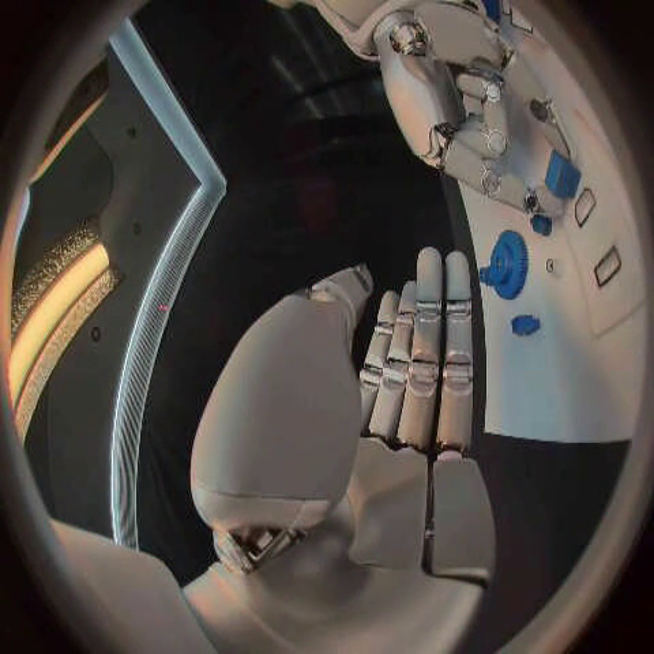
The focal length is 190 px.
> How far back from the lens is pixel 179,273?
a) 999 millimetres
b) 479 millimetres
a) 999 millimetres
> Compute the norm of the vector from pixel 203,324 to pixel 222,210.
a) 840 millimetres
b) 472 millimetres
a) 840 millimetres
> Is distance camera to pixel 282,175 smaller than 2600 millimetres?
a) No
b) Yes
b) Yes
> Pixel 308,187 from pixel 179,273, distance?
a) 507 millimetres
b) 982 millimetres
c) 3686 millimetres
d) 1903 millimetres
b) 982 millimetres
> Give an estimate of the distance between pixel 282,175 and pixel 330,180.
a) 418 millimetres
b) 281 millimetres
a) 418 millimetres
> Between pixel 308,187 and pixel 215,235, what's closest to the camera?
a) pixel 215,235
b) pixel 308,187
b) pixel 308,187
